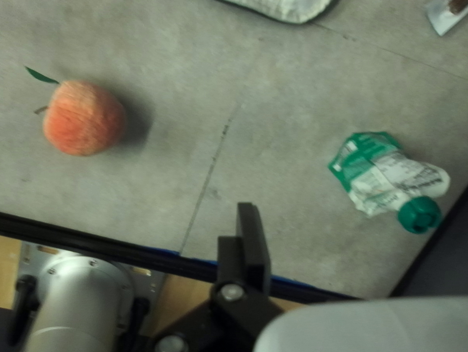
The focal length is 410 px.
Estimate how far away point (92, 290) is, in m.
0.483
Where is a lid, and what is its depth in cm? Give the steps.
Pixel: (418, 215)
Edges: (411, 200), (427, 230)
Size in pixels = √((427 - 411)² + (230 - 200)²) = 34 px
True size ≈ 3.0 cm
Depth = focal length · true size / size in pixels = 410 · 3.0 / 34 = 36.2 cm
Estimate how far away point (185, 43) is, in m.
0.409
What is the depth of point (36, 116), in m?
0.440
